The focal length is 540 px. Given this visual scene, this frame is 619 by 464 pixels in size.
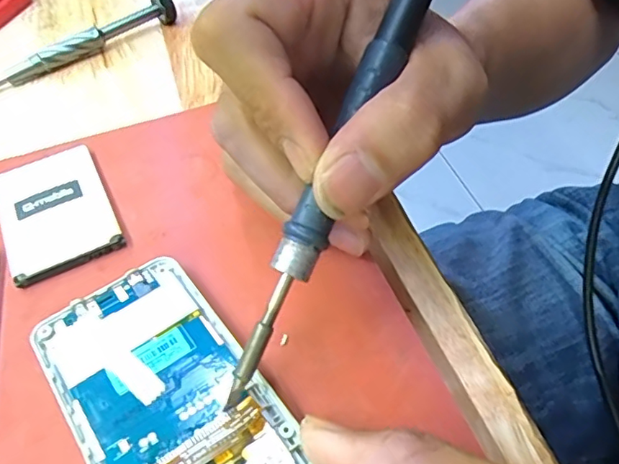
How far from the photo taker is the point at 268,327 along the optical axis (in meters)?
0.148

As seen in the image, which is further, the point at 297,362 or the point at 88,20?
the point at 88,20

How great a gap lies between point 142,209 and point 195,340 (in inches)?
2.72

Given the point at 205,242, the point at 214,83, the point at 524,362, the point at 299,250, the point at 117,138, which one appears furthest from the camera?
the point at 524,362

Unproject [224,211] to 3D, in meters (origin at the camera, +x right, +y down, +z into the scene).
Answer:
(-0.033, -0.008, 0.206)

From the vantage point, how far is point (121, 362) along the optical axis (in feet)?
0.518

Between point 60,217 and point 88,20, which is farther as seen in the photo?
point 88,20

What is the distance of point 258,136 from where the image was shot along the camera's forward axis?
15.6cm

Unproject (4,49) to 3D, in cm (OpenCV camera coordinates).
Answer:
(-17.6, -10.5, 30.9)

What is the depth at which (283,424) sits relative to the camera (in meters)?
0.146

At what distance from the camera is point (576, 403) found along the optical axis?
329 mm

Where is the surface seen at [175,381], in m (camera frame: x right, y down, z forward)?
(-0.039, 0.043, 0.154)

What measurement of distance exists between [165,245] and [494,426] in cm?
12.4

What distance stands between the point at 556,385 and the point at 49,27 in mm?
370

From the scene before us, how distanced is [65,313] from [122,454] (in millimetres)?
52

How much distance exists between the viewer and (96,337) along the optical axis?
0.537ft

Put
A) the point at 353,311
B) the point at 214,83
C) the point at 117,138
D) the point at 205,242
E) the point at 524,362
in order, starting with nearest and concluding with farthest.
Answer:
1. the point at 353,311
2. the point at 205,242
3. the point at 117,138
4. the point at 214,83
5. the point at 524,362

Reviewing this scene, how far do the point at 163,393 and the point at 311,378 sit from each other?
0.043 metres

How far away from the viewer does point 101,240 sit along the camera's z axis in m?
0.194

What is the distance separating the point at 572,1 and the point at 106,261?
0.878 feet

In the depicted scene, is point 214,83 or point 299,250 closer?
point 299,250

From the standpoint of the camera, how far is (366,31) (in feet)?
0.534

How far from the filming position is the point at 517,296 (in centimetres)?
32.5
